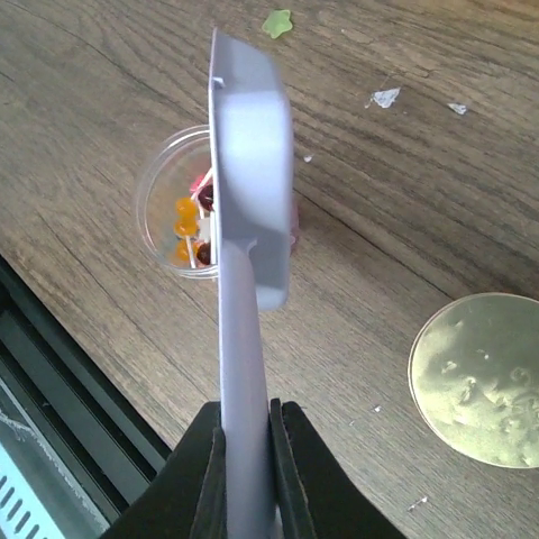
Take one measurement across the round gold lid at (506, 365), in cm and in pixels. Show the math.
Real size ≈ 8.1 cm
Edges: (506, 294), (506, 466)
Apparent size = 466 - 294 = 172 px
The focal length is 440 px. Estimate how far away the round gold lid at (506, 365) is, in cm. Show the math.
Distance = focal length * real size / apparent size = 440 * 8.1 / 172 = 20.7 cm
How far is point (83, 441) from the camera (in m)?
0.299
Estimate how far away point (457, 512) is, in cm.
21.5
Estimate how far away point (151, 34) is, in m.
0.350
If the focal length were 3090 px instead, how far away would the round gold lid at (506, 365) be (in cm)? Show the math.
Distance = focal length * real size / apparent size = 3090 * 8.1 / 172 = 145.5 cm
